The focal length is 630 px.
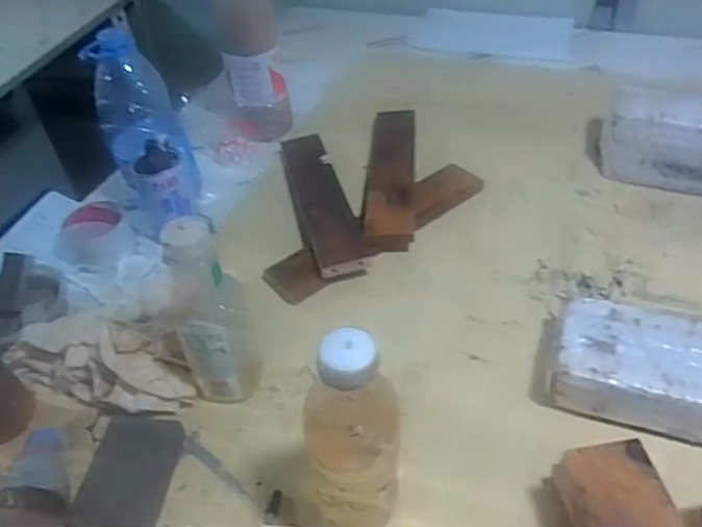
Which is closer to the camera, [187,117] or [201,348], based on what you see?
[201,348]

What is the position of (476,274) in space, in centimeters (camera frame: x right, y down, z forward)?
(14.7, 1.3, 74.2)

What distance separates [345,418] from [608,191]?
1.849 feet

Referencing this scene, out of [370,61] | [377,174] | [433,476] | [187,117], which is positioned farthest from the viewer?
[370,61]

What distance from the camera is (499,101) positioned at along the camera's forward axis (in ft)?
3.448

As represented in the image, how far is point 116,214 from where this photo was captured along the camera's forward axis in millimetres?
828

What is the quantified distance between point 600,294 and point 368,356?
39.9 cm

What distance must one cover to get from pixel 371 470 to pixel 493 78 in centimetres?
83.9

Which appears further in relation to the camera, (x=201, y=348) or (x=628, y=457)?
(x=201, y=348)

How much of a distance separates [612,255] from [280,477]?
45.9 centimetres

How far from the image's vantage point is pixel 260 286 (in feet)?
2.398

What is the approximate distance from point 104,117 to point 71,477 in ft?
1.491

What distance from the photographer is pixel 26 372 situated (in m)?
0.678

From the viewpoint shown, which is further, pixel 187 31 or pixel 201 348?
pixel 187 31

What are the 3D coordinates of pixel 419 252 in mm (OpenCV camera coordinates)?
(83, -13, 770)

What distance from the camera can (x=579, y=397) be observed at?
1.851 ft

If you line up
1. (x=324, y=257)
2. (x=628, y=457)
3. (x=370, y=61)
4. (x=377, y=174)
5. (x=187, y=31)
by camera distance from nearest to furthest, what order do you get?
1. (x=628, y=457)
2. (x=324, y=257)
3. (x=377, y=174)
4. (x=370, y=61)
5. (x=187, y=31)

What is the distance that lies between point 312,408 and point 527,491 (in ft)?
0.734

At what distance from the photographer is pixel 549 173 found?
86.8 cm

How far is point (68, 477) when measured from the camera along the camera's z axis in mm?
572

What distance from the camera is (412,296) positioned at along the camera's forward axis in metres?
0.725

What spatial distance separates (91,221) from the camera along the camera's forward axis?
824mm

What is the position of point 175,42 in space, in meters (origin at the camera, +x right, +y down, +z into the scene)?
(-0.428, -0.540, 1.547)
